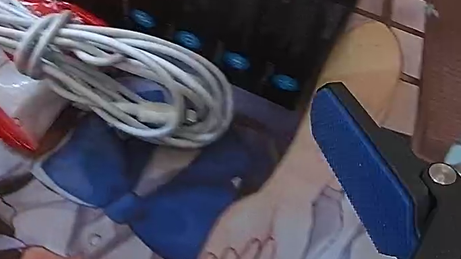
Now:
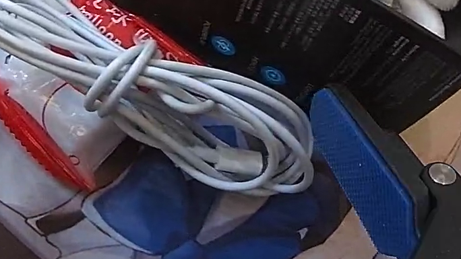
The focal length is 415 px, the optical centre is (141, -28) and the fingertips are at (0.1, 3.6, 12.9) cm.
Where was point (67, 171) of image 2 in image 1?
[13, 134]
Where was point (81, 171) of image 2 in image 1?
[24, 132]
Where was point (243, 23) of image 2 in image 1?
out of view
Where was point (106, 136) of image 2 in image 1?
[48, 103]
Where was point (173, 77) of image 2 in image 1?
[85, 35]
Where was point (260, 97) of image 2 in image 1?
[165, 51]
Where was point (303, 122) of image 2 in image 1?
[214, 74]
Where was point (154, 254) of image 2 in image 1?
[97, 207]
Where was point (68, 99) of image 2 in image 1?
[11, 71]
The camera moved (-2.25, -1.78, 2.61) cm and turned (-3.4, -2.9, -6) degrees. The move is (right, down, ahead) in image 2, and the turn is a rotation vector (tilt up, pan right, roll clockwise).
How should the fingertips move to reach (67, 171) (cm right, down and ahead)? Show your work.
Same point in image 1: (13, 134)
Lens distortion: noticeable, but triangulation still works here
Corrected for the turn = (13, 134) rotated by (3.4, 2.9, 6) degrees = (24, 92)
Disparity in y = 92 − 171 = -79 px
Pixels from centre = 92 − (-28) = 120 px
Depth = (focal length × move down − pixels from centre × move ahead) / disparity = (415 × (-1.78) − 120 × 2.61) / (-79) = (-738.7 − 313.2) / (-79) = -1051.9 / (-79) = 13.3 cm
Right of the camera ≈ -2.6 cm
Down from the camera ≈ 7.1 cm
Offset = (right, down, depth) − fingertips = (-2.6, 7.1, 13.3) − (0.1, 3.6, 12.9) = (-2.7, 3.5, 0.4) cm
Would closing now pinch that exact spot? no
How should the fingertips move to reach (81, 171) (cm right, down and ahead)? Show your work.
Same point in image 1: (24, 132)
Lens distortion: noticeable, but triangulation still works here
Corrected for the turn = (24, 132) rotated by (3.4, 2.9, 6) degrees = (34, 91)
Disparity in y = 91 − 171 = -80 px
Pixels from centre = 91 − (-28) = 119 px
Depth = (focal length × move down − pixels from centre × move ahead) / disparity = (415 × (-1.78) − 119 × 2.61) / (-80) = (-738.7 − 310.59) / (-80) = -1049.29 / (-80) = 13.1 cm
Right of the camera ≈ -2.1 cm
Down from the camera ≈ 6.9 cm
Offset = (right, down, depth) − fingertips = (-2.1, 6.9, 13.1) − (0.1, 3.6, 12.9) = (-2.2, 3.3, 0.2) cm
Would closing now pinch that exact spot? no
